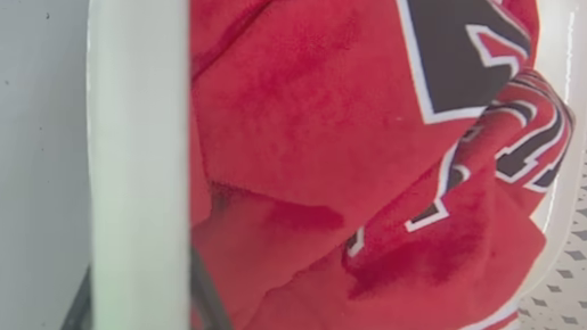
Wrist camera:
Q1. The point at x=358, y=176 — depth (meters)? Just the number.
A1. 0.178

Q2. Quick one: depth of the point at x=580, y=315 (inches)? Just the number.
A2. 12.6

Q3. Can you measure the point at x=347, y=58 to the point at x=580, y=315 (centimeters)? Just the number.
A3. 22.1

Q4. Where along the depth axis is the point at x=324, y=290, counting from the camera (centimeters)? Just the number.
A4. 19.6

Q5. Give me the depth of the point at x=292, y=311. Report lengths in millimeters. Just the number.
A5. 198

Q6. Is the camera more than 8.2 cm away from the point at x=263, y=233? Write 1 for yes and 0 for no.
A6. 1

